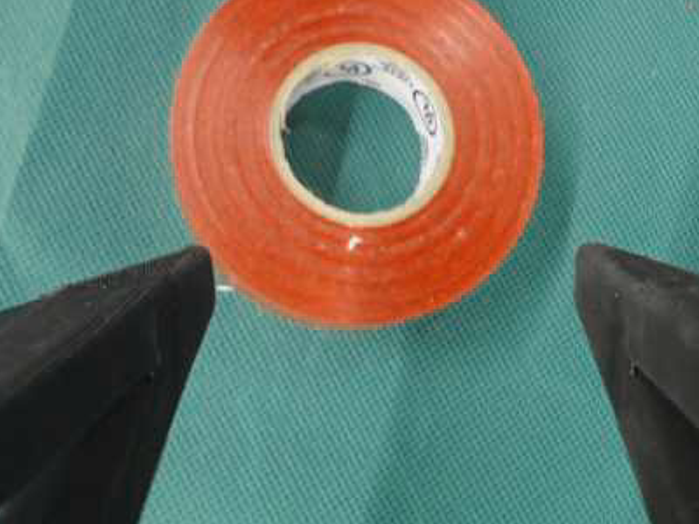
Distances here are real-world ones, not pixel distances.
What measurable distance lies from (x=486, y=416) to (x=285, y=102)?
0.253 ft

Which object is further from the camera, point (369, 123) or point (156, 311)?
point (369, 123)

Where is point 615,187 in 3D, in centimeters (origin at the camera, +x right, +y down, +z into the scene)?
(5.9, -1.6, 24.8)

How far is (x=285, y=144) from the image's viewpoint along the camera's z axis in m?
0.239

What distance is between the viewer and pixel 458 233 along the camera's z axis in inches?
8.75

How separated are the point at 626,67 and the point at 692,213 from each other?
3.6 cm

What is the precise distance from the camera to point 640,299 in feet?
0.417

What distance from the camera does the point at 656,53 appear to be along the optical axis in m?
0.254

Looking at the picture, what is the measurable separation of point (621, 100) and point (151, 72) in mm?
103

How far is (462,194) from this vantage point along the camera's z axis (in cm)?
22.3

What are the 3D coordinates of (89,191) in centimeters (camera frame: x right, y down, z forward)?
(-5.2, -1.4, 23.1)

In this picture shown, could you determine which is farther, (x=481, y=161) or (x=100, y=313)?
(x=481, y=161)

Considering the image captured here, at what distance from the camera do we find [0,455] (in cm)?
9.4

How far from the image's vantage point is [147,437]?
133 millimetres

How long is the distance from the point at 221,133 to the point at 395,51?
0.039 m

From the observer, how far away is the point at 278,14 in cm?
22.2

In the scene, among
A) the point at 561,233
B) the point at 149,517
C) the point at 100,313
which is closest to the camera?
the point at 100,313

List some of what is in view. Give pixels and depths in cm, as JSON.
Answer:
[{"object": "red roll", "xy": [357, 140], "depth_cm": 24.1}]
